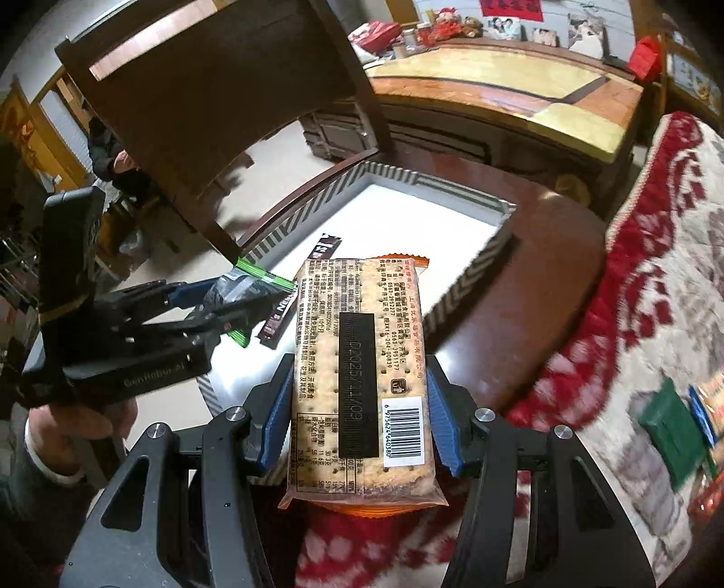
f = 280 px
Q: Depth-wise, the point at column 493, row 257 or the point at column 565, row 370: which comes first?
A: The point at column 565, row 370, by the look of it.
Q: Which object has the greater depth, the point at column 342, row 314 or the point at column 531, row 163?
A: The point at column 531, row 163 is the more distant one.
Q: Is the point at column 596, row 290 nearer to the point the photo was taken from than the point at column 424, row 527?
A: nope
